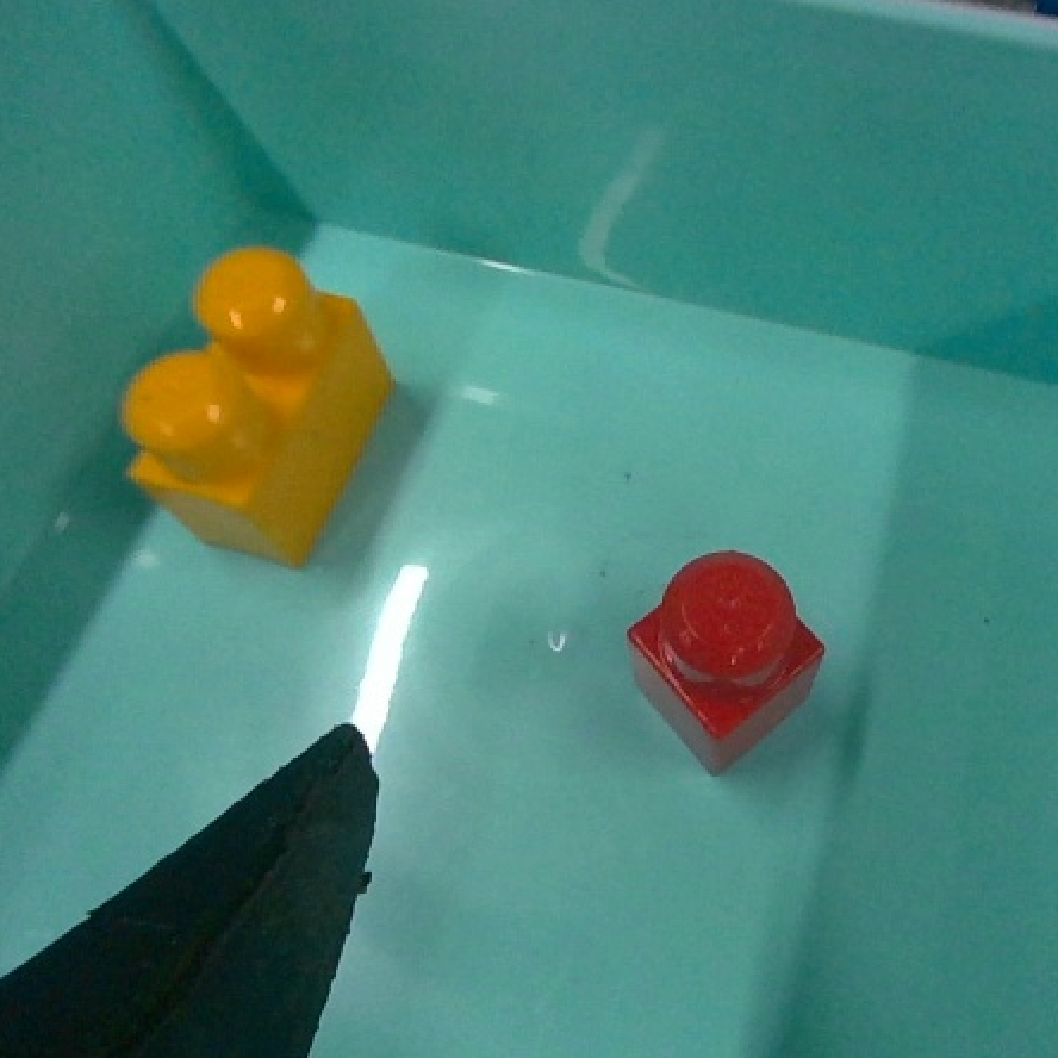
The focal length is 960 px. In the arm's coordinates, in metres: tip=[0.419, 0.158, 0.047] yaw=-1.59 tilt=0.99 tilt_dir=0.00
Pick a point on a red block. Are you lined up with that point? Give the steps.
Red block: at (727, 656)
Going straight down, the gripper lands at: (729, 906)
Gap right in the picture ≈ -0.002 m
Gap up in the picture ≈ 0.038 m
Picture right, in the arm's axes = (cos(yaw), sin(yaw)) = (cos(-1.59), sin(-1.59)) = (-0.019, -1.000)
Picture up, in the arm's axes = (-sin(yaw), cos(yaw)) = (1.000, -0.019)
Move = gap right · picture right + gap up · picture up = -0.002 · (-0.019, -1.000) + 0.038 · (1.000, -0.019) = (0.038, 0.001) m
New position = tip + move = (0.419, 0.158) + (0.038, 0.001) = (0.457, 0.159) m
Distance to move = √(0.038² + 0.001²) = 0.038 m
Lined up (within 0.02 m)? 0.038 ≥ 0.02, so no
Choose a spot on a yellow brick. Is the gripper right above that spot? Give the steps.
Yellow brick: at (253, 432)
Going straight down, the gripper lands at: (729, 906)
Gap right in the picture ≈ -0.104 m
Gap up in the picture ≈ 0.091 m
Picture right, in the arm's axes = (cos(yaw), sin(yaw)) = (cos(-1.59), sin(-1.59)) = (-0.019, -1.000)
Picture up, in the arm's axes = (-sin(yaw), cos(yaw)) = (1.000, -0.019)
Move = gap right · picture right + gap up · picture up = -0.104 · (-0.019, -1.000) + 0.091 · (1.000, -0.019) = (0.093, 0.102) m
New position = tip + move = (0.419, 0.158) + (0.093, 0.102) = (0.512, 0.260) m
Distance to move = √(0.093² + 0.102²) = 0.138 m
Lined up (within 0.02 m)? 0.138 ≥ 0.02, so no
